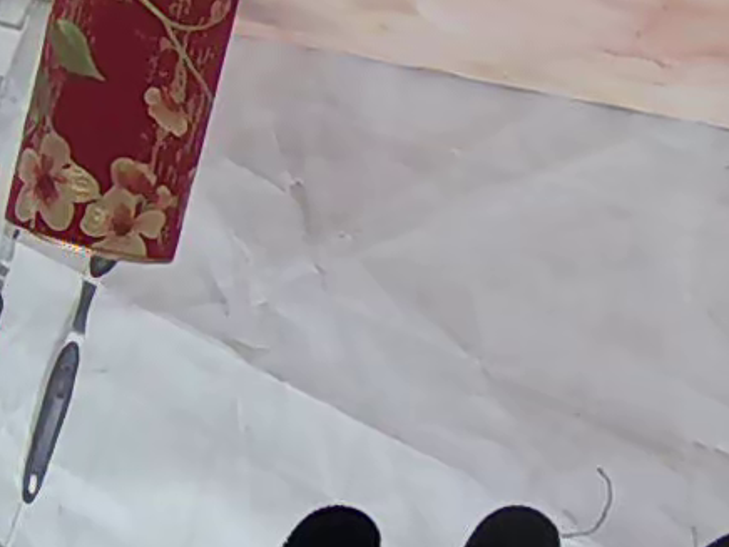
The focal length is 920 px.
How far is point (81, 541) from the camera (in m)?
0.714
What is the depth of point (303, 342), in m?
0.626
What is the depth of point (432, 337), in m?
0.577
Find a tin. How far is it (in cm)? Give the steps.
Position in the image: (124, 94)
Opposite edges: (37, 78), (207, 122)
Size in pixels = √((207 - 37)² + (122 - 78)²) = 176 px
Real size ≈ 9.2 cm
Depth = focal length · real size / size in pixels = 920 · 9.2 / 176 = 48.1 cm
